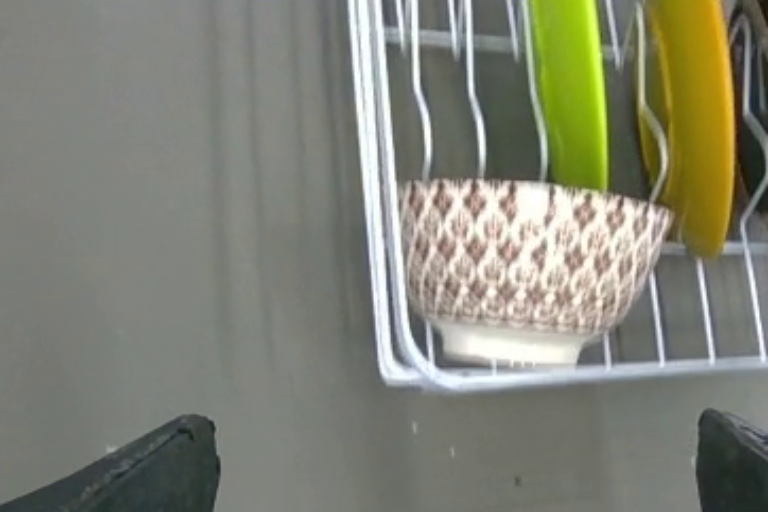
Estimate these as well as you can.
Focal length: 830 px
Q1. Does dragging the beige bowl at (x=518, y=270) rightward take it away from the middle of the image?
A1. yes

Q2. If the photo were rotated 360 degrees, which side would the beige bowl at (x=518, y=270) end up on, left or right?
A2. right

